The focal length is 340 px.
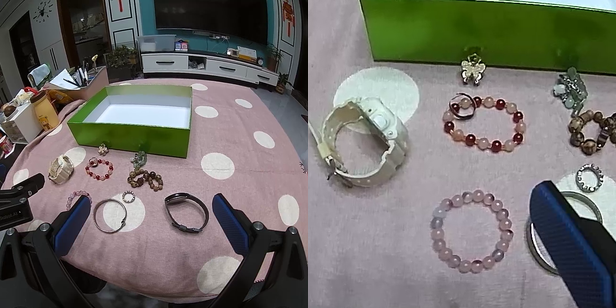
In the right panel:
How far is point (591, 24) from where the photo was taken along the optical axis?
24.5cm

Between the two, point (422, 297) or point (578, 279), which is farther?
point (422, 297)

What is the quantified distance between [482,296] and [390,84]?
0.186 metres

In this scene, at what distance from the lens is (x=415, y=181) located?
0.798 ft

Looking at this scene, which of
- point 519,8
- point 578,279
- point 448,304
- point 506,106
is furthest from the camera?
point 506,106

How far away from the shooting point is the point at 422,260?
0.218 metres

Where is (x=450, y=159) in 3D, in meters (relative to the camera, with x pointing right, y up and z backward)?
(-0.008, -0.004, -0.254)

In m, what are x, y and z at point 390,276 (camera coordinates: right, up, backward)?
(-0.043, -0.082, -0.211)

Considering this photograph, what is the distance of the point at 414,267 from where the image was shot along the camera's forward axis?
216 mm

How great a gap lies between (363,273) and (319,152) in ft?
0.298

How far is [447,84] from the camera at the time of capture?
0.935 feet

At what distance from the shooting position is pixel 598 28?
24.9cm

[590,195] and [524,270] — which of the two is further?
[590,195]

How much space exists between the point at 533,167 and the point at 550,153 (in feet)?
0.061

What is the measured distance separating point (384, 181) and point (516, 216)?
3.82 inches

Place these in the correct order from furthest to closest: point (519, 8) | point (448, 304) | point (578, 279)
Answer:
point (519, 8) > point (448, 304) > point (578, 279)

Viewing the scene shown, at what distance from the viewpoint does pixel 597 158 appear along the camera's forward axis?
0.261 meters

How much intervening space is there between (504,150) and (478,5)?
4.33 inches

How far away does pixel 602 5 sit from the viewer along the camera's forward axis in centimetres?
34.5

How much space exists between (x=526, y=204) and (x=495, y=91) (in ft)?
0.329

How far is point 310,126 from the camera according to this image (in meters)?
0.249

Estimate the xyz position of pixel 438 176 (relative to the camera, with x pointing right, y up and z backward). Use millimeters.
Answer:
(-16, -16, -246)
